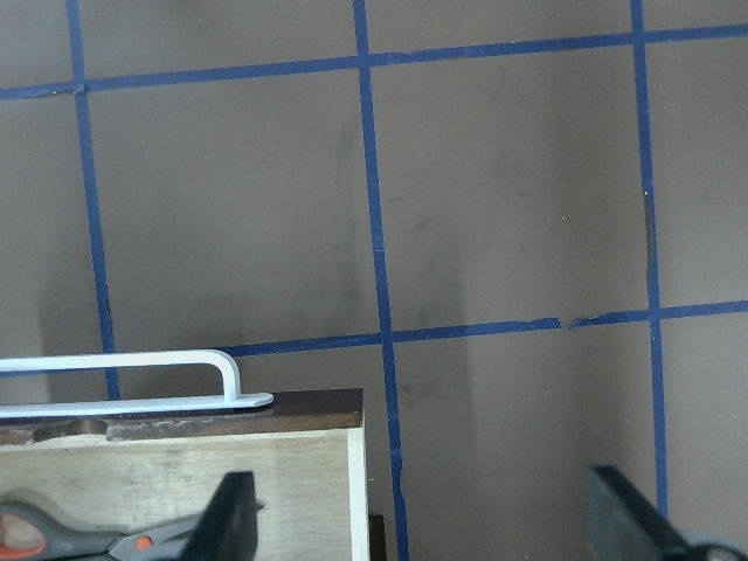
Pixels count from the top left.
What depth does the camera see the scissors near (55,540) at?
Options: 35.5 cm | 64.3 cm
35.5 cm
What two moves in the plane normal to the approach direction would put the TCP in line with the scissors near (55,540)?
Options: 22.5 cm to the left, then 13.1 cm down | 22.5 cm to the left, then 13.1 cm up | 22.5 cm to the right, then 13.1 cm up | 22.5 cm to the right, then 13.1 cm down
22.5 cm to the left, then 13.1 cm down
